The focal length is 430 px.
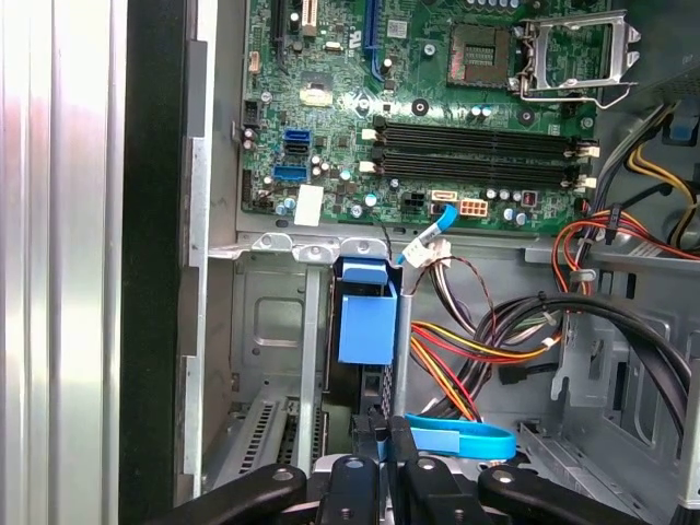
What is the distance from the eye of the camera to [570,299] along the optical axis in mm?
261

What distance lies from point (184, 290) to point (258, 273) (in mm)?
168

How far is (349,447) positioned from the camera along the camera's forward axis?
17.5 centimetres

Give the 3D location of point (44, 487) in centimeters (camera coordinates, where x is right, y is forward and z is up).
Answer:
(-23.3, 32.6, -16.7)

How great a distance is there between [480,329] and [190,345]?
0.19m

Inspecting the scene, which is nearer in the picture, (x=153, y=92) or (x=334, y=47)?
(x=153, y=92)

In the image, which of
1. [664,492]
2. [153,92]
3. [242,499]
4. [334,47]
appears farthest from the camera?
[334,47]

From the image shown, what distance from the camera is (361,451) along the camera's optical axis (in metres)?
0.13

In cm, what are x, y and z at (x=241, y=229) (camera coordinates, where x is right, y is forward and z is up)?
(-7.6, 30.2, 2.8)

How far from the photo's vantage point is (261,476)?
4.12 inches

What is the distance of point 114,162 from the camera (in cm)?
31.1

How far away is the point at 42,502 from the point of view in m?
0.33

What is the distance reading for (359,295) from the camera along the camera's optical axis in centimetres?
16.5

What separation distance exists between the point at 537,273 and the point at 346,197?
15.3cm

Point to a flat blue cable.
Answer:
(465, 441)

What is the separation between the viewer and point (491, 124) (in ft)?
0.98

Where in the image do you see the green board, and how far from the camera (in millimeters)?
(438, 109), 296 millimeters

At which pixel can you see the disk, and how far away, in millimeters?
(366, 322), 164 millimeters

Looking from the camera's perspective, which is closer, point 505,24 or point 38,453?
point 505,24

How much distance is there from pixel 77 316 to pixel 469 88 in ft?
1.07
